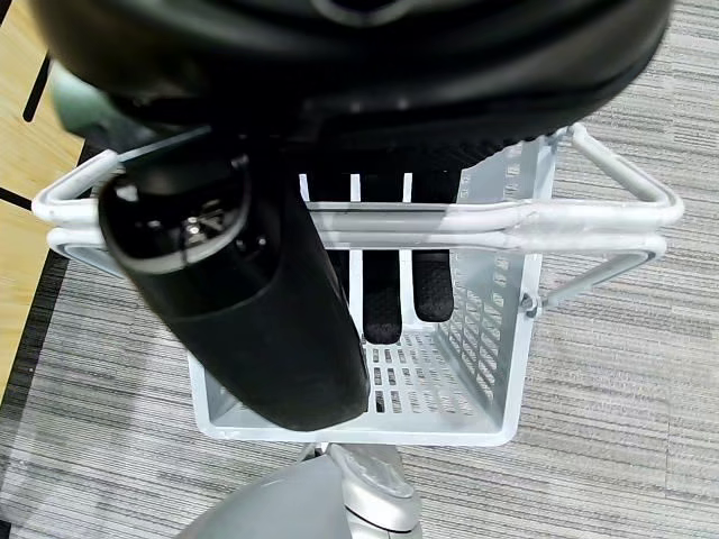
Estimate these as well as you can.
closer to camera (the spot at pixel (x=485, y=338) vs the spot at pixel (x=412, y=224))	the spot at pixel (x=412, y=224)
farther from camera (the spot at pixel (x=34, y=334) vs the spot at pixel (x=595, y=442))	the spot at pixel (x=34, y=334)
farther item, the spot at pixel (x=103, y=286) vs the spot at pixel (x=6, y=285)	the spot at pixel (x=103, y=286)
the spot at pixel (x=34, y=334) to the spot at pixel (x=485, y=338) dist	83.2 cm
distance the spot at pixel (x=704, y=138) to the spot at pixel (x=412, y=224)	87.6 cm
